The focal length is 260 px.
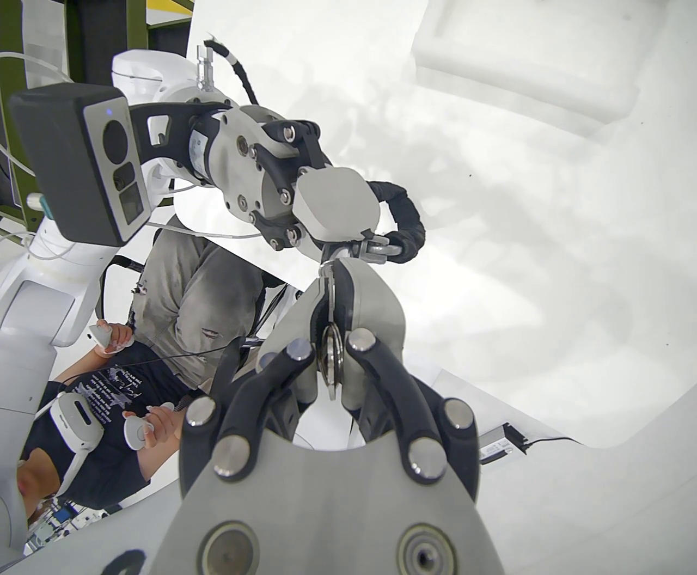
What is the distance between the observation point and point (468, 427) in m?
0.07

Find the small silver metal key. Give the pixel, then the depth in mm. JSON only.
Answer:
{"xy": [329, 304], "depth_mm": 113}

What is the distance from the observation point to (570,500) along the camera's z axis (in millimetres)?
1168

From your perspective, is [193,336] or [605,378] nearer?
[605,378]

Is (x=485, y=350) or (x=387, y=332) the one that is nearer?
(x=387, y=332)

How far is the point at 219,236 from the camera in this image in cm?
54.8

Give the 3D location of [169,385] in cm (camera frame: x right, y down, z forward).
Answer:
(-53.6, 32.5, 79.1)

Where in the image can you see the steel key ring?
(329,353)

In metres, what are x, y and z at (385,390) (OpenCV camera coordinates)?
(0.013, 0.031, 0.074)

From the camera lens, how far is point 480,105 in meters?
0.32

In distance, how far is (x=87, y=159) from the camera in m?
0.10

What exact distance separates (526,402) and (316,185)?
0.51 m

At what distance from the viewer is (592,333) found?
1.168 ft

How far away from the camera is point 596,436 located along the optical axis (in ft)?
1.31

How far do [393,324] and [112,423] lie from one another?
894mm

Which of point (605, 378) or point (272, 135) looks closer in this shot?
point (272, 135)

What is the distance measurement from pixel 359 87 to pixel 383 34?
0.240ft

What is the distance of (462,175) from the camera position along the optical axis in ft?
1.17

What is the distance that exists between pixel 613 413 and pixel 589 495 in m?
1.38
